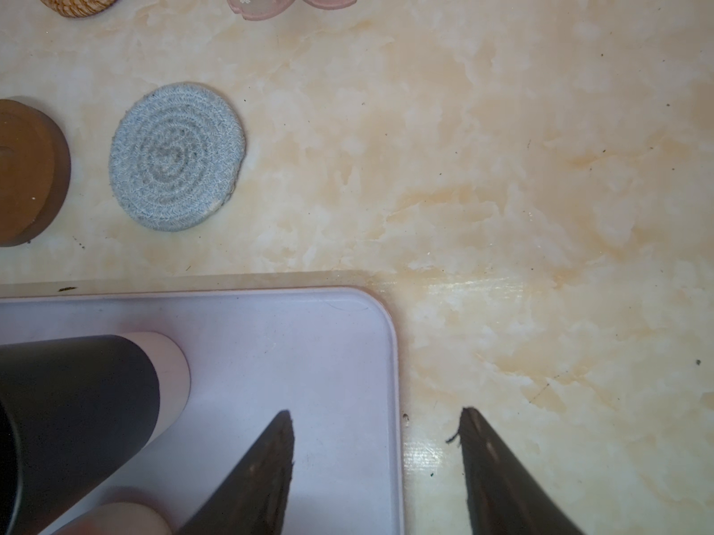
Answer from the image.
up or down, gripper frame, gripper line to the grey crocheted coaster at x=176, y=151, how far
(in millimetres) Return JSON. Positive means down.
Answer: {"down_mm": -52}
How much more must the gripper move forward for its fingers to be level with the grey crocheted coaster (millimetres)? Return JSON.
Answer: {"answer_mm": 173}
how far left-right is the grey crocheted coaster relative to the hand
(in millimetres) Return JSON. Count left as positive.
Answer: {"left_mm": 146}
